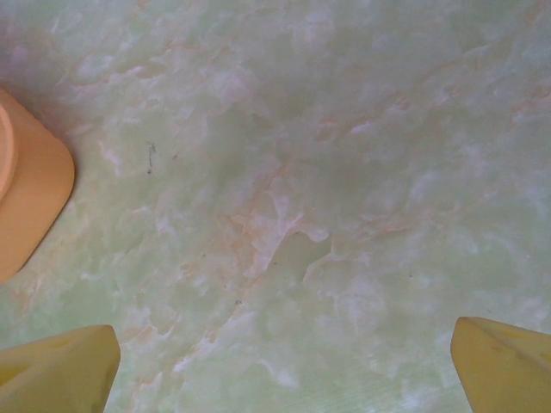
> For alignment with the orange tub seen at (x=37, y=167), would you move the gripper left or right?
It's left for the orange tub seen at (x=37, y=167).
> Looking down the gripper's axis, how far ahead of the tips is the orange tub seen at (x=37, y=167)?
0.165 m or so.
